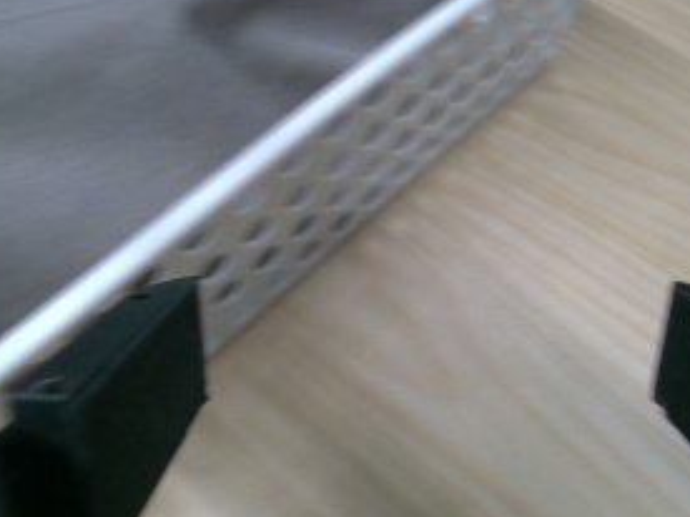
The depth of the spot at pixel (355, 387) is 6.4 inches.
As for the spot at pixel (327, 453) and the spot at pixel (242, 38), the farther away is the spot at pixel (242, 38).
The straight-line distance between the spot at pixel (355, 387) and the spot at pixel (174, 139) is 4.5 inches.
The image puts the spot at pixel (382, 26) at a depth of 9.2 inches.
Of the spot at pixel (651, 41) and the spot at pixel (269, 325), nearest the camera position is the spot at pixel (269, 325).
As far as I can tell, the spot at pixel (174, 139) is 8.1 inches from the camera.
